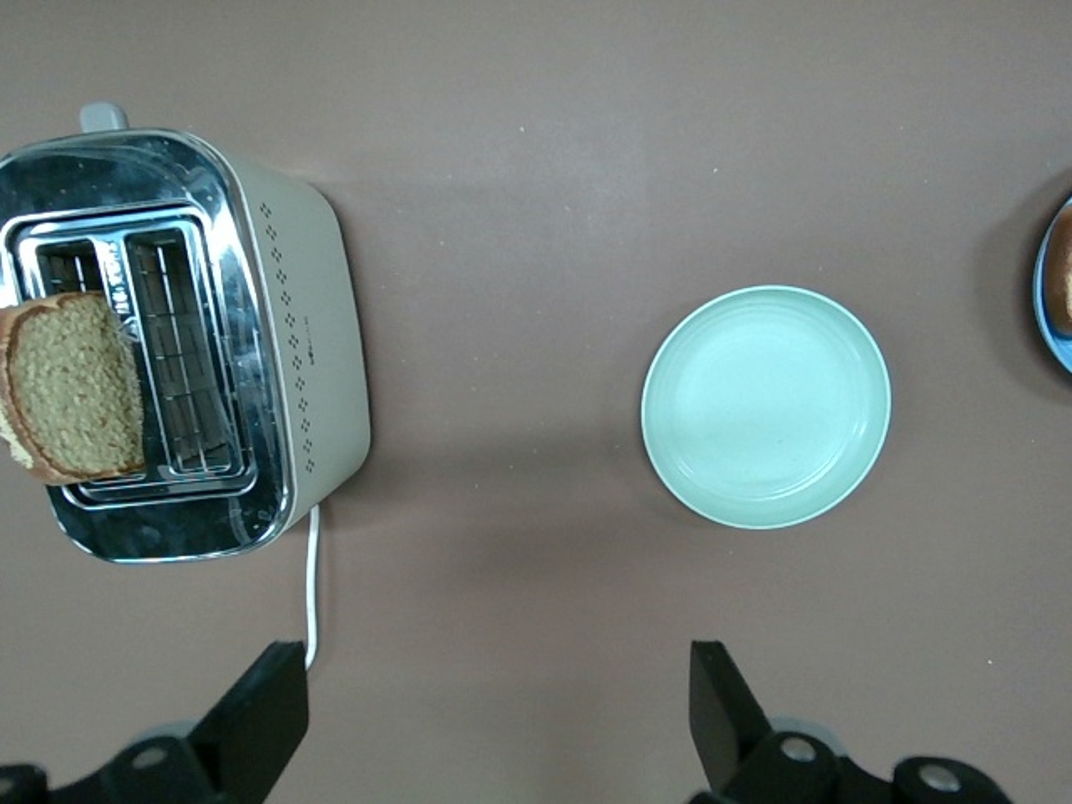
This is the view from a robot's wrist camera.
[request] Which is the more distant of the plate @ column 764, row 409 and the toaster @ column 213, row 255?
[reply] The farther one is the plate.
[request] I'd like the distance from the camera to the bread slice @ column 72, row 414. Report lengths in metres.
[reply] Depth: 0.356 metres.
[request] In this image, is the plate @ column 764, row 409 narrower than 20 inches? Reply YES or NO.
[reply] YES
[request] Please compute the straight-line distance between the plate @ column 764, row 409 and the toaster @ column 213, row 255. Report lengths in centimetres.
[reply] Around 41.8 centimetres, point to point.
